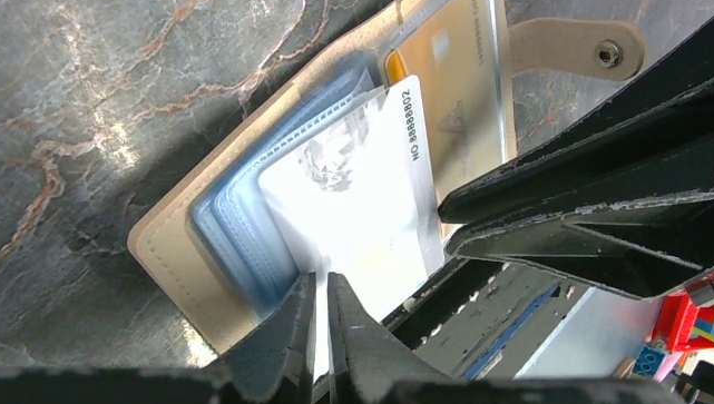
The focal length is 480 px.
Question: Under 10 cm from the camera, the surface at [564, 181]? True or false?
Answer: false

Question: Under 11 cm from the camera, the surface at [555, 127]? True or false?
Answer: false

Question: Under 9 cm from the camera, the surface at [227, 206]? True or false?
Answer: false

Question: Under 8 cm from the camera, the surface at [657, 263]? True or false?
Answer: false

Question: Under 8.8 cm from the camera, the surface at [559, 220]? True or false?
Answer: false

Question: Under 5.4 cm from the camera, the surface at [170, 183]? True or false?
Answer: false

